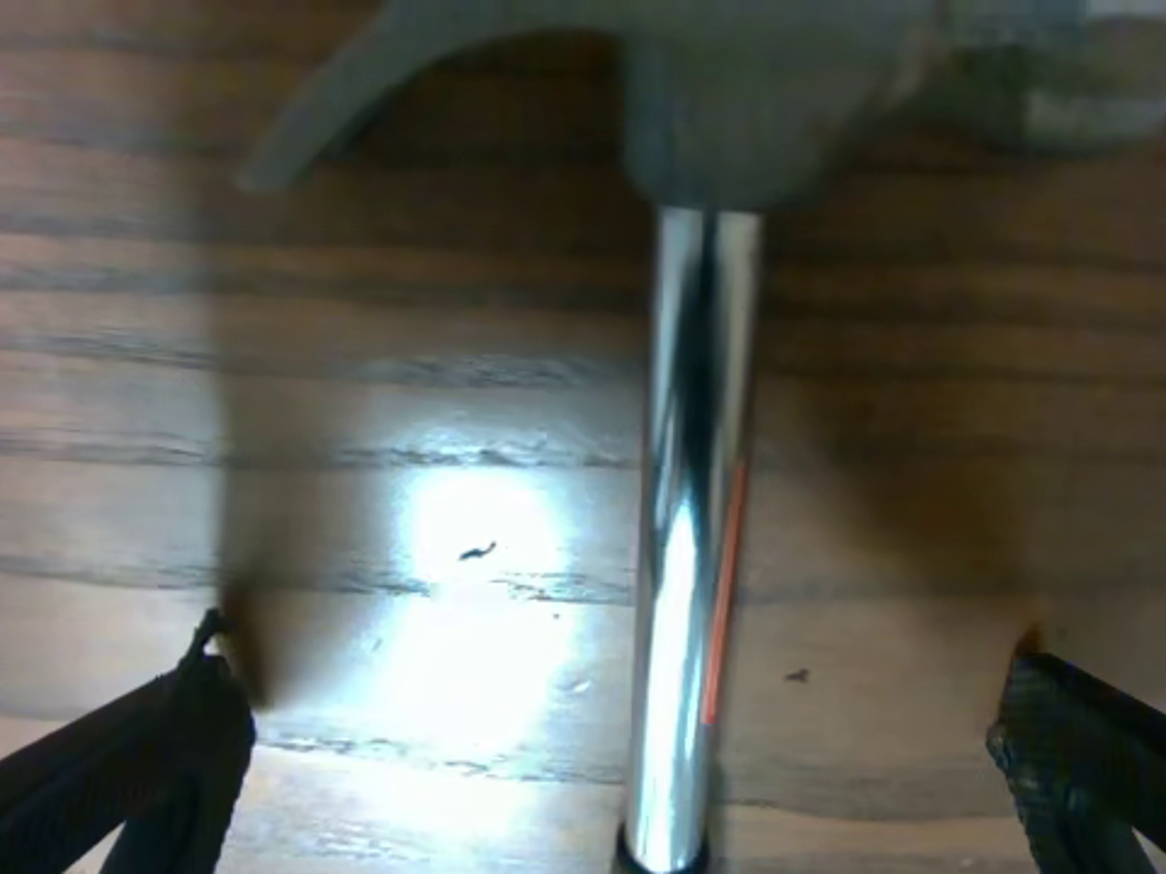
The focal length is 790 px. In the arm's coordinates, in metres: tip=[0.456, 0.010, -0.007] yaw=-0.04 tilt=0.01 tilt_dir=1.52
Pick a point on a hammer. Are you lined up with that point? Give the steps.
Hammer: pixel (761, 76)
Spot straight below the gripper: (615, 722)
Gap right in the picture ≈ 0.010 m
Gap up in the picture ≈ 0.070 m
Picture right, in the arm's axes = (cos(yaw), sin(yaw)) = (cos(-0.04), sin(-0.04)) = (0.999, -0.040)
Picture up, in the arm's axes = (-sin(yaw), cos(yaw)) = (0.040, 0.999)
Move = gap right × picture right + gap up × picture up = 0.010 × (0.999, -0.040) + 0.070 × (0.040, 0.999) = (0.013, 0.070) m
Target = tip + move = (0.456, 0.010) + (0.013, 0.070) = (0.469, 0.080) m
Length of the move = √(0.013² + 0.070²) = 0.071 m
Lined up (within 0.02 m)? 0.071 ≥ 0.02, so no
